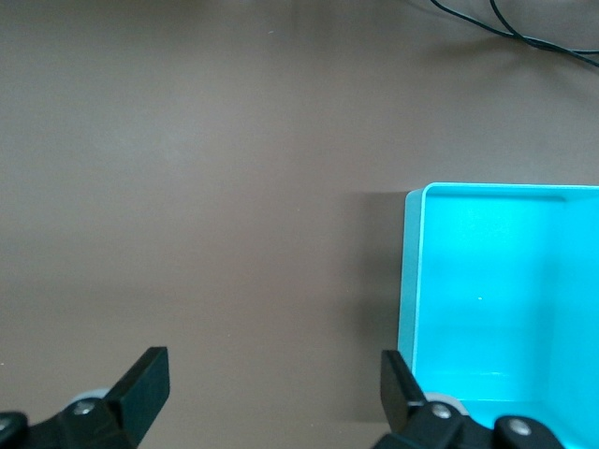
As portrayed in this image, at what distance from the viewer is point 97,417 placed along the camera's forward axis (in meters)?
0.102

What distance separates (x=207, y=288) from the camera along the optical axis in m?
0.515

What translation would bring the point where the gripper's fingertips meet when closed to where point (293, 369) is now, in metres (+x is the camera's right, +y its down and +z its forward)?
(-0.001, 0.148, 0.361)

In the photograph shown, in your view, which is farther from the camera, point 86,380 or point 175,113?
point 86,380

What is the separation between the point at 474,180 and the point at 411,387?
1.467ft

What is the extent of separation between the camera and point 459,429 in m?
0.098

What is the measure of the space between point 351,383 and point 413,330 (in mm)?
155

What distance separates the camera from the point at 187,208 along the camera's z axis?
1.657ft

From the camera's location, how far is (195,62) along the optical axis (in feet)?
1.599

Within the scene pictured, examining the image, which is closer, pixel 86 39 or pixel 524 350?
pixel 86 39

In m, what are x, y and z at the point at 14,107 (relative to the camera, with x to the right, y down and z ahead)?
(-0.396, -0.164, 0.495)

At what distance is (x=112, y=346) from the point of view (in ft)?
1.720

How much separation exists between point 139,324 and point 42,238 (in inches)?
7.22

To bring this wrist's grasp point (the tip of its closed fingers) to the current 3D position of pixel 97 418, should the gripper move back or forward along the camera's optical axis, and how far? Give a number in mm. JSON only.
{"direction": "back", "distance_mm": 62}

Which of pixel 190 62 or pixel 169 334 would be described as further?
pixel 169 334

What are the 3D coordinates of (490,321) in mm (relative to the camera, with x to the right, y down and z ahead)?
(271, 137, 515)

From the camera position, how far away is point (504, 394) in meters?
0.523

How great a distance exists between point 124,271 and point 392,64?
1.545 ft

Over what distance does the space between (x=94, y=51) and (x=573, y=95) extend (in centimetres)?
65.4

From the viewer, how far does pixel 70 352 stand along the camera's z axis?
20.70 inches

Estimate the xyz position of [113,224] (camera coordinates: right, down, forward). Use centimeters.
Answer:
(-26.5, -0.3, 50.8)

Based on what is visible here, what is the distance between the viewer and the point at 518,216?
0.502 metres

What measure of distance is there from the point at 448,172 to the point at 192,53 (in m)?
0.385

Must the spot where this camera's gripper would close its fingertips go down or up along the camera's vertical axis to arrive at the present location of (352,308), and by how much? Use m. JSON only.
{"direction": "down", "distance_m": 0.057}

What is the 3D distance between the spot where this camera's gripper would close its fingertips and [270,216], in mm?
350
